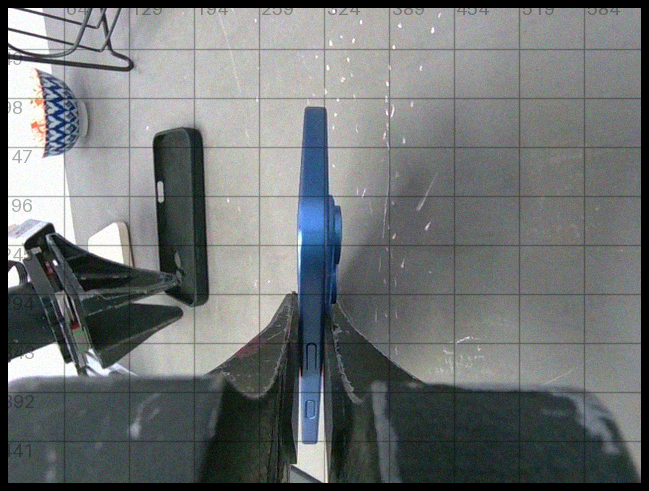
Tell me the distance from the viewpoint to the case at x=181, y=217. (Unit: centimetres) 35.4 centimetres
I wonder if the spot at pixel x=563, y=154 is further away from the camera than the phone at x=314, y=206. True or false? true
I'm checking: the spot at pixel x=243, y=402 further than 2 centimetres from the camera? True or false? true
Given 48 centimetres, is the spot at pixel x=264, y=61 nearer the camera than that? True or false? true
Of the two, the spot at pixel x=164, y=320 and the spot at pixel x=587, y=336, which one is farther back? the spot at pixel x=164, y=320
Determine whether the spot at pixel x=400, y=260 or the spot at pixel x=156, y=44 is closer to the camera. the spot at pixel x=400, y=260
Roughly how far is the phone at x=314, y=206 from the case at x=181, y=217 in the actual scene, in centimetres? 28.6 centimetres
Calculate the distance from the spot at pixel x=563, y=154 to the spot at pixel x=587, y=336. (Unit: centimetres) 6.2 centimetres
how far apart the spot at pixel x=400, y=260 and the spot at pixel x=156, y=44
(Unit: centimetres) 32.2 centimetres
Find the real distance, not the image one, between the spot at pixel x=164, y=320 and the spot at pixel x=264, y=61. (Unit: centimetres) 25.6 centimetres
